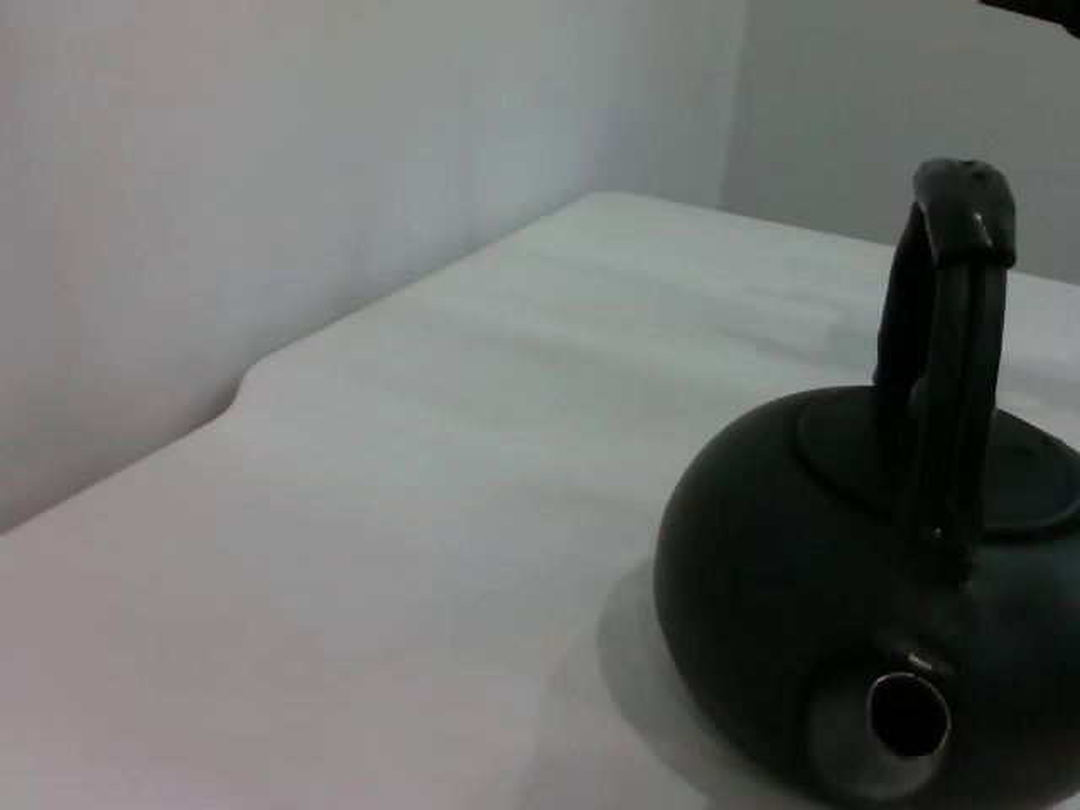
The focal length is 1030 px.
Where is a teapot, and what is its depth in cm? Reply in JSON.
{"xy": [868, 572], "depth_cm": 23.8}
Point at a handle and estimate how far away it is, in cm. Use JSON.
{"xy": [942, 321], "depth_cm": 22.9}
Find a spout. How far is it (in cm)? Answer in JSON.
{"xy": [880, 729], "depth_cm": 18.5}
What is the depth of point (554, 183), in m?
0.69
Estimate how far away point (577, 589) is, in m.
0.35
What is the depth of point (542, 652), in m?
0.32
